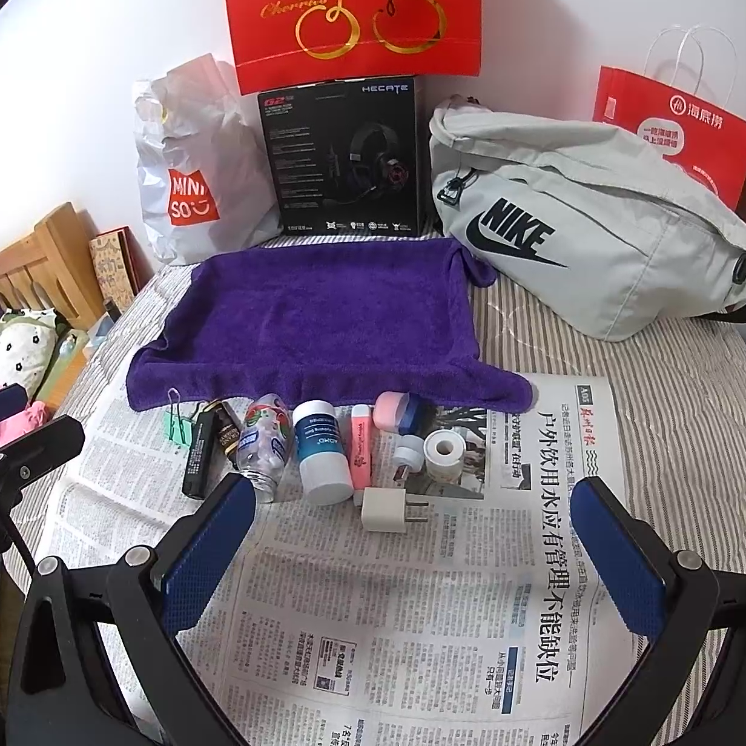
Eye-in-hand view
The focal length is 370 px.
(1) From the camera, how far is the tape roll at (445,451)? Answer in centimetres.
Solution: Looks like 26.7 cm.
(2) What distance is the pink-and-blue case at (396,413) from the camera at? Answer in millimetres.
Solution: 292 mm, roughly.
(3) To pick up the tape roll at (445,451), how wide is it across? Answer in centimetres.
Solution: I'd estimate 2.8 cm.
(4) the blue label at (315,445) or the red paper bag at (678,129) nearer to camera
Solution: Should be the blue label.
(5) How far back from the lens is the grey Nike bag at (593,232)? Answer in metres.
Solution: That's 0.302 m.
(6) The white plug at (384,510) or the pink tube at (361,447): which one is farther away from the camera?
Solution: The farther one is the pink tube.
